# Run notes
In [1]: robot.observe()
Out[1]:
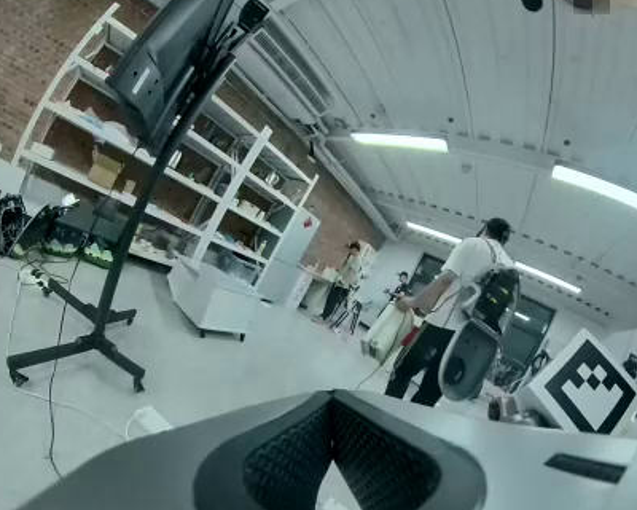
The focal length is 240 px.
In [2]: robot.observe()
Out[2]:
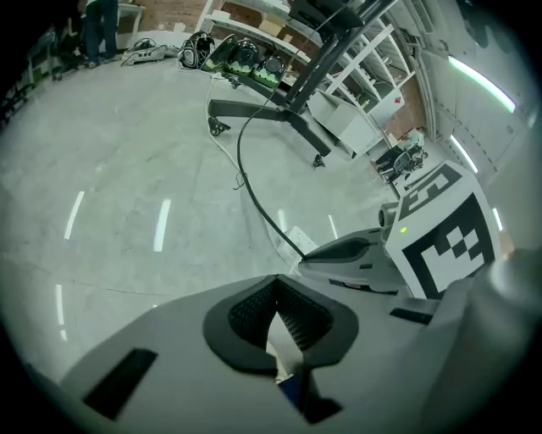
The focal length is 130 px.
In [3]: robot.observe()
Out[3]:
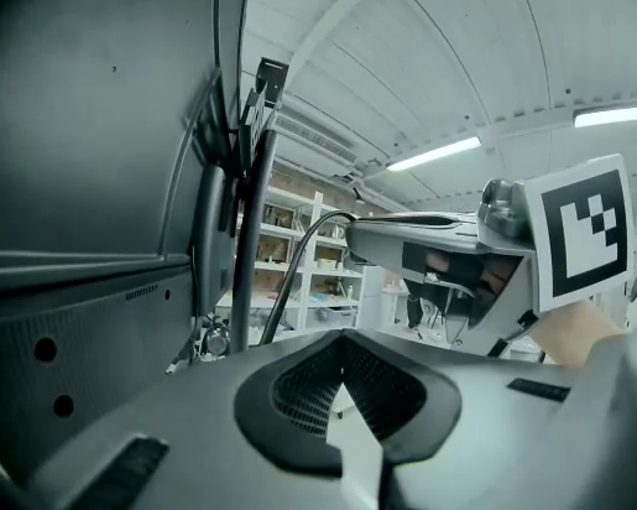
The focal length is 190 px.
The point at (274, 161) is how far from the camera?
2.6 m
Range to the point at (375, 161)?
2.2 m
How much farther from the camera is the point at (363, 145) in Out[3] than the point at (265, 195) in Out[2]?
2.0 m
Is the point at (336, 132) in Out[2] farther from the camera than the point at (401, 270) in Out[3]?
yes
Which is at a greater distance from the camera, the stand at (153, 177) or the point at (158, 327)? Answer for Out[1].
the point at (158, 327)
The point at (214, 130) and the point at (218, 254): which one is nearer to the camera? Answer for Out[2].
the point at (218, 254)
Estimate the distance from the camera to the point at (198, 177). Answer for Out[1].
2.8 m
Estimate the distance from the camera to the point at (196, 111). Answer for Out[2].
0.4 m
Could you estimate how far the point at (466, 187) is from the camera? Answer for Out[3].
2.9 m
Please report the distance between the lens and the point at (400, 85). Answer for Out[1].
2.2 m
